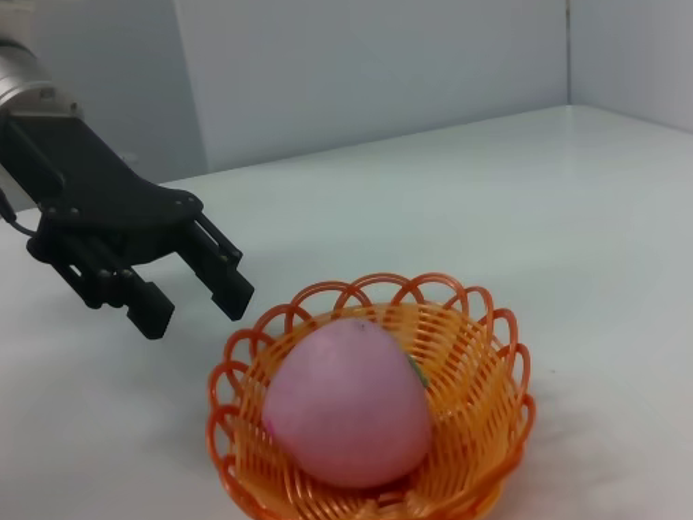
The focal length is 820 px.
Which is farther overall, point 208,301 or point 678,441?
point 208,301

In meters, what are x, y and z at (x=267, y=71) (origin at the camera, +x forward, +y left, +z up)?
(0.799, 0.076, 0.181)

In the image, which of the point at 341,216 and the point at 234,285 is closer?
the point at 234,285

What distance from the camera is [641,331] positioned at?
415 mm

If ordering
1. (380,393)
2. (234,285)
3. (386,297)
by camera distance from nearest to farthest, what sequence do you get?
(380,393), (234,285), (386,297)

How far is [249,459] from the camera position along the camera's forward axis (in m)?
0.316

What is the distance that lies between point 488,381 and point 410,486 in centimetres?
5.6

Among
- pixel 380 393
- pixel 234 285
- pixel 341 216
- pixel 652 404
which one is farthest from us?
pixel 341 216

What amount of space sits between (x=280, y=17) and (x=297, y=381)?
550mm

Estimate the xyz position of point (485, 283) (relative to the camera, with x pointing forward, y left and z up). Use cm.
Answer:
(49.2, -8.3, -1.4)

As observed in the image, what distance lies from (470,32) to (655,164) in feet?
0.868

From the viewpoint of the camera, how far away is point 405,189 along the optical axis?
2.250ft

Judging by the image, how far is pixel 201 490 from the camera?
1.112 ft

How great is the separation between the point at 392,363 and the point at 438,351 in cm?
8.1

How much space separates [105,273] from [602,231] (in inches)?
12.73

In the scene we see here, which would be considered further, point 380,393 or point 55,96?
point 55,96

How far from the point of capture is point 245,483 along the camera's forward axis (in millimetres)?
297

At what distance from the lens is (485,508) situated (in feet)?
0.893

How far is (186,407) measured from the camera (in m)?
0.402

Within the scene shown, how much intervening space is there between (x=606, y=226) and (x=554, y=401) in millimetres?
217

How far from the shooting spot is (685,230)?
52.8 centimetres

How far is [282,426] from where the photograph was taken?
1.008ft

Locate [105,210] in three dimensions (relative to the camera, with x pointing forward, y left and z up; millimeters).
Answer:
(399, 116, 24)
